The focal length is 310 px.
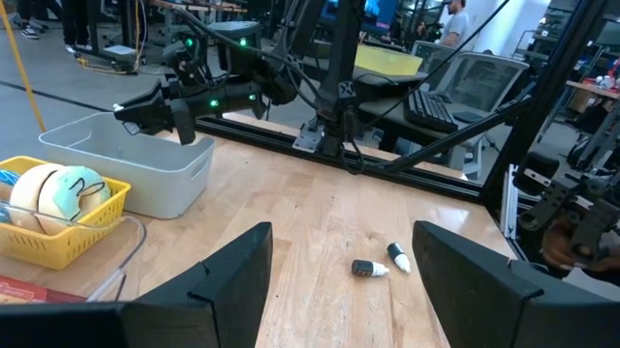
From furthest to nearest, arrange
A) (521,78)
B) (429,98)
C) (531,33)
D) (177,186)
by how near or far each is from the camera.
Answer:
(531,33)
(521,78)
(429,98)
(177,186)

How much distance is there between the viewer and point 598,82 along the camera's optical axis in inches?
140.91

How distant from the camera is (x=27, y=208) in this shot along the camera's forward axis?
0.312m

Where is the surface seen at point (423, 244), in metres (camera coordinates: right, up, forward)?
(0.034, -0.021, 0.097)

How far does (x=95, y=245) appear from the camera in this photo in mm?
368

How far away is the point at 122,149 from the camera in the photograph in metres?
0.529

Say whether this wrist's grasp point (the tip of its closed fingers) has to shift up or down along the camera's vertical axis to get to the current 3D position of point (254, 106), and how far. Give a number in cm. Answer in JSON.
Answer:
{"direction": "up", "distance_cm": 13.2}

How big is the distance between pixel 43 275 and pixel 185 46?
315mm

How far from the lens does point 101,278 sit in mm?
332

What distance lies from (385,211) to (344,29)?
341mm

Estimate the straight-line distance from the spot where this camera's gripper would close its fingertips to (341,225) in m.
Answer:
0.403

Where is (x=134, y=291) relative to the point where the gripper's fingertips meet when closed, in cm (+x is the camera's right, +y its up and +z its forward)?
(-19.7, -10.1, 21.6)

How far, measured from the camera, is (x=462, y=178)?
75.4 cm

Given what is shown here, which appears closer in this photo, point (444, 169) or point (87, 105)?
point (444, 169)

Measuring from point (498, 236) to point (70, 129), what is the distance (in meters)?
0.726

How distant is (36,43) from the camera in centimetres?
401.9

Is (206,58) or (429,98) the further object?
(429,98)

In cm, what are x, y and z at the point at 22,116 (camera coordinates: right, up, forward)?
(-221.7, 46.4, 237.4)

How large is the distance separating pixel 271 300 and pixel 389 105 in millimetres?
822

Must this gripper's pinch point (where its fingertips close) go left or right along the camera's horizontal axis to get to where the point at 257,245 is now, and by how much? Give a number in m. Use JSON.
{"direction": "left", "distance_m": 0.025}

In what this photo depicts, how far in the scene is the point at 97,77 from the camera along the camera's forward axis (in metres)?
3.382

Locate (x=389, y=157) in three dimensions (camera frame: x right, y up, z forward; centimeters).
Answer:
(19.4, 5.0, 78.9)

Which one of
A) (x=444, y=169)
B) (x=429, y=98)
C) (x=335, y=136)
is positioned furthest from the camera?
(x=429, y=98)

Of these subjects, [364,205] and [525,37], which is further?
[525,37]

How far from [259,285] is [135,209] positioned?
0.406 m

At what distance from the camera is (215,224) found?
0.446m

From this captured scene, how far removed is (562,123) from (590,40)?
5.417 metres
